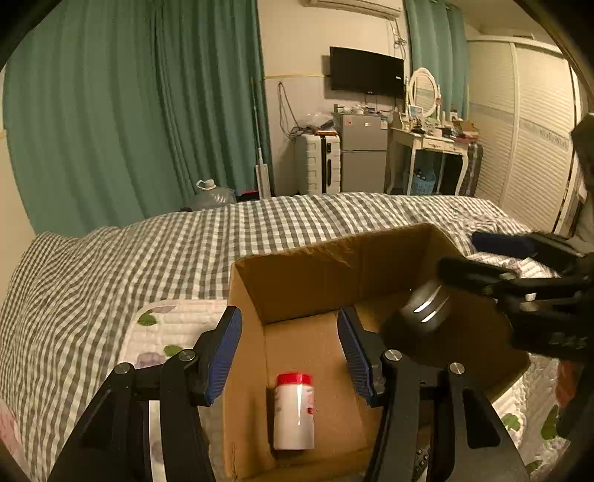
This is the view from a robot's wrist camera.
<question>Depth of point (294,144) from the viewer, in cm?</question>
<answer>185.0 centimeters</answer>
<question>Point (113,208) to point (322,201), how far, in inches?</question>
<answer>45.9 inches</answer>
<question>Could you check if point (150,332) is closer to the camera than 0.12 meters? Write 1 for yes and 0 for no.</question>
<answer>0</answer>
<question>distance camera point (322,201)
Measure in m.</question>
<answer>0.464 meters</answer>
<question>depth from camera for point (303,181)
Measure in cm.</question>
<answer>184.2 centimeters</answer>
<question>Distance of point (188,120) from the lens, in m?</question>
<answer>1.658 meters</answer>
